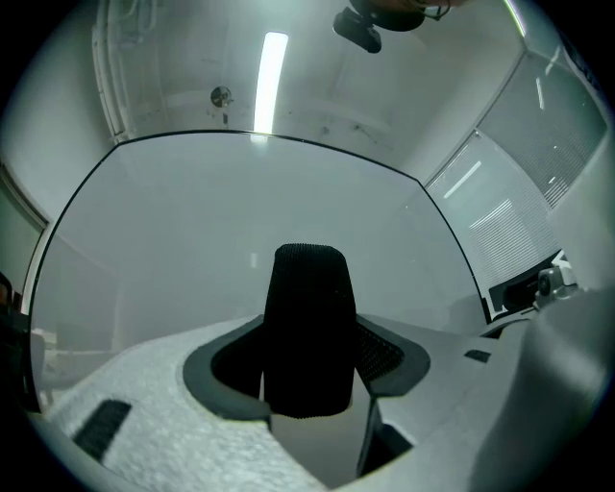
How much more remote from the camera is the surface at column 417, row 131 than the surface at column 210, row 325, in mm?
1187 millimetres
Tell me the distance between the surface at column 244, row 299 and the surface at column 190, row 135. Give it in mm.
440 millimetres
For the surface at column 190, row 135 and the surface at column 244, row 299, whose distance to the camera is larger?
the surface at column 190, row 135
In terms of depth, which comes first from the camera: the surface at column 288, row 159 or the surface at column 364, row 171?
the surface at column 288, row 159
